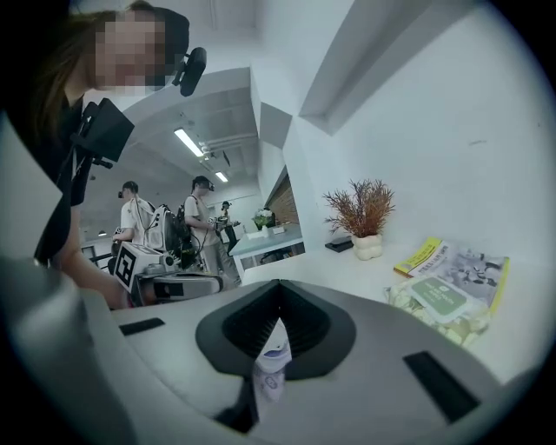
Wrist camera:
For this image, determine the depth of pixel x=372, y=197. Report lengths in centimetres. 34.0 cm.
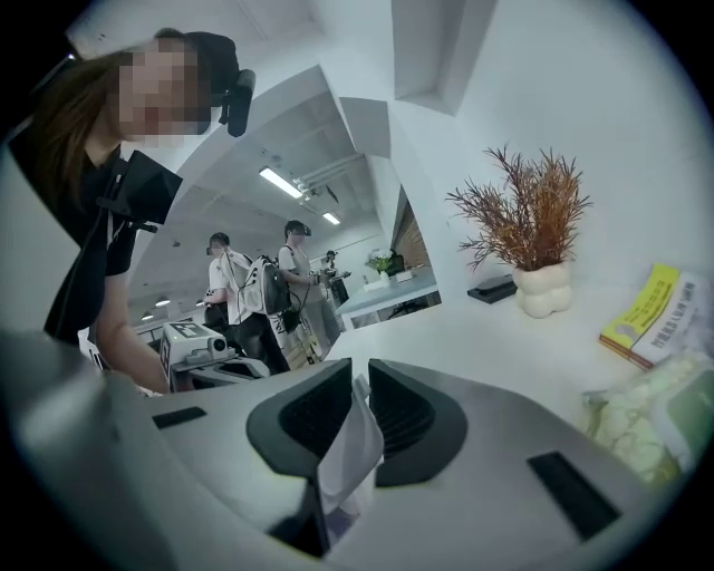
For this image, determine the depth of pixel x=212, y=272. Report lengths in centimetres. 121.4 cm.
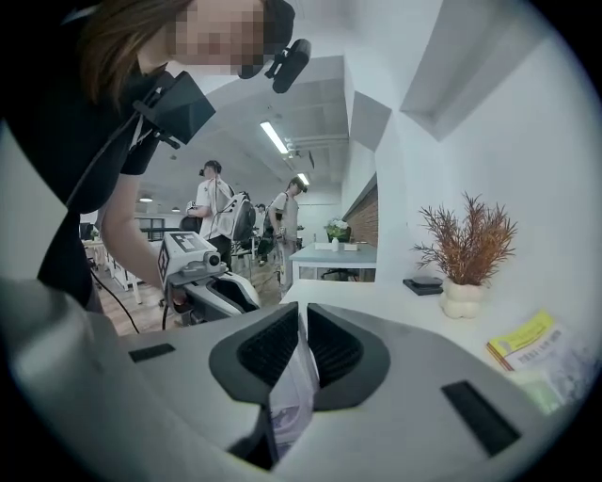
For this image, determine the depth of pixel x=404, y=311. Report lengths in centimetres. 28.2 cm.
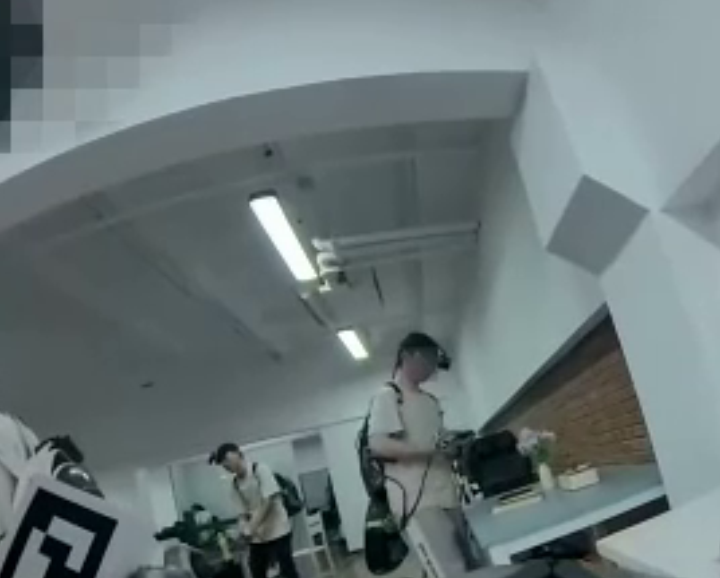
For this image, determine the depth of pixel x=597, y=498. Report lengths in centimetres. 106.7 cm.
